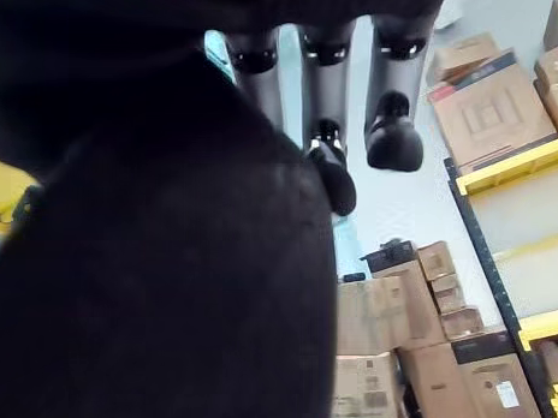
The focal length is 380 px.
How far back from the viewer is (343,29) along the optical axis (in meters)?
0.11

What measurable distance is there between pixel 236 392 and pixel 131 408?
1.7cm

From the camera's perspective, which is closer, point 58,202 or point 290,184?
point 58,202

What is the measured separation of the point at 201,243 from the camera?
0.210 ft

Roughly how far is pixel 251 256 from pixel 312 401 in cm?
3.1

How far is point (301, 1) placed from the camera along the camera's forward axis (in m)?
0.07

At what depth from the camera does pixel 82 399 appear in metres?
0.05

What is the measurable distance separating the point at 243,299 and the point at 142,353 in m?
0.02

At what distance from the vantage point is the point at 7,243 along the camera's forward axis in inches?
2.13

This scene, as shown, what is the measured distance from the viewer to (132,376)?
51 mm

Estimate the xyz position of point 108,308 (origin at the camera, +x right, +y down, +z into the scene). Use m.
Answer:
(-0.024, 0.014, 0.053)

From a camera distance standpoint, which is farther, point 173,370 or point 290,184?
point 290,184

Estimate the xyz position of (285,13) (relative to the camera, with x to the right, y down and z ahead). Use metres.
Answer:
(0.001, -0.033, 0.067)

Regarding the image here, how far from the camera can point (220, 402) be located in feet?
0.19

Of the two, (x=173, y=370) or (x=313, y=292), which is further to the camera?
(x=313, y=292)

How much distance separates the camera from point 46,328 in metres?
0.05

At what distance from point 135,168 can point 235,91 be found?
0.03m

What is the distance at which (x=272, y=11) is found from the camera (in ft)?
0.21

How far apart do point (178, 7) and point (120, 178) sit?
0.087 feet

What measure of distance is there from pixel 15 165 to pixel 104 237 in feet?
0.09

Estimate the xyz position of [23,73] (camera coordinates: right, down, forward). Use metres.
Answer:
(-0.038, -0.020, 0.058)
